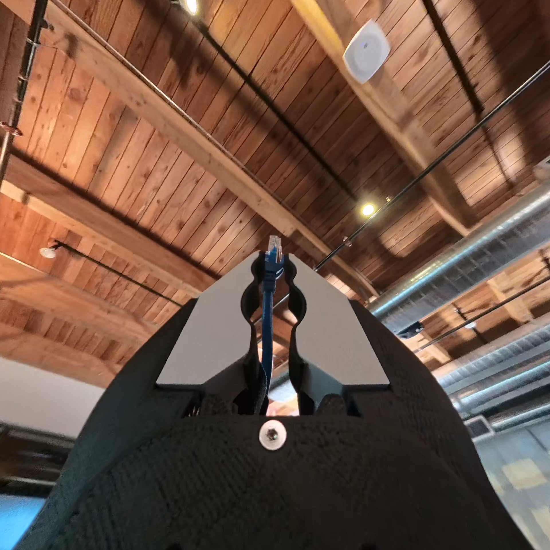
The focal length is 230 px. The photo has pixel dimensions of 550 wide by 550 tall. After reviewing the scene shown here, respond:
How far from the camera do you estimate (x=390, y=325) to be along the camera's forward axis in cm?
239.1

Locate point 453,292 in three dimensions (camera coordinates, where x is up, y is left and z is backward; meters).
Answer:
(-0.166, -1.690, -2.180)

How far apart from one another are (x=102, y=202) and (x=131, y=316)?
5.112 feet

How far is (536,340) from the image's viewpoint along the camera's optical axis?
3180 millimetres

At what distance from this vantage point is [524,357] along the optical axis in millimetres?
3273

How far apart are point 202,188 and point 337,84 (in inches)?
59.54

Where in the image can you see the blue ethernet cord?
(268, 312)

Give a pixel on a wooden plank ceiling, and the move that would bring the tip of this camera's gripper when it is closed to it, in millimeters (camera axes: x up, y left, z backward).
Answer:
(148,148), offset (1151, 1165, -1977)

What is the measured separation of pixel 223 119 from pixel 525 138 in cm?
291.5

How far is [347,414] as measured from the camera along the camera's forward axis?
0.061 meters

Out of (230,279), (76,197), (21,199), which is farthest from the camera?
(76,197)

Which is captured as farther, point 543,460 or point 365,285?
point 543,460

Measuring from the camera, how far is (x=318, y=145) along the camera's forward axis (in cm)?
219.8

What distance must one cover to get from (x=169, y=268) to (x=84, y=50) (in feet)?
5.619

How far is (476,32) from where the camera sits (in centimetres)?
181.9

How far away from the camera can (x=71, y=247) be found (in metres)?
2.625

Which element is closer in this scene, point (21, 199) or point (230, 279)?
point (230, 279)

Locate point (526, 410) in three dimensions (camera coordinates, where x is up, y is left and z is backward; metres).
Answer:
(-2.382, -4.443, -4.070)

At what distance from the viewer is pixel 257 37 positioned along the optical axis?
1758mm
